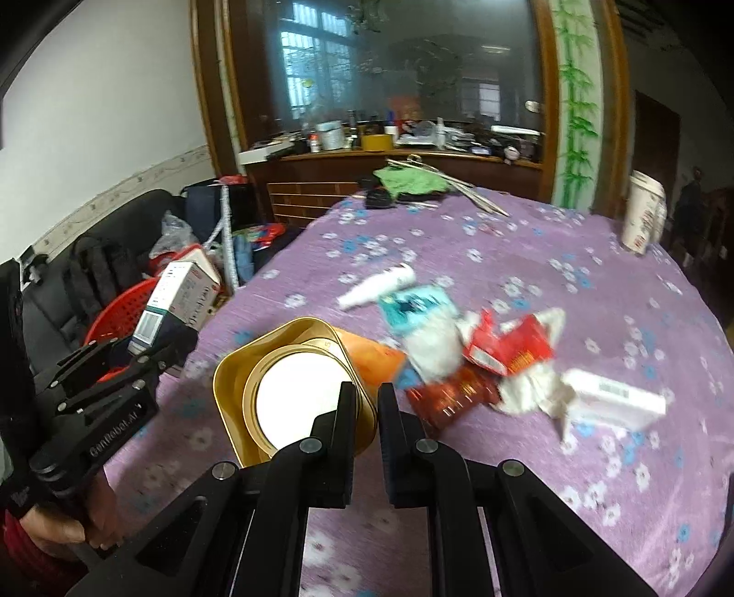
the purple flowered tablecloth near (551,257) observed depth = 38.5 cm
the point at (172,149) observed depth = 108.5 cm
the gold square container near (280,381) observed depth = 12.4 cm
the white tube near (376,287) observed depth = 32.2 cm
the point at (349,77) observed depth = 80.1 cm
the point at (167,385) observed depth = 25.2 cm
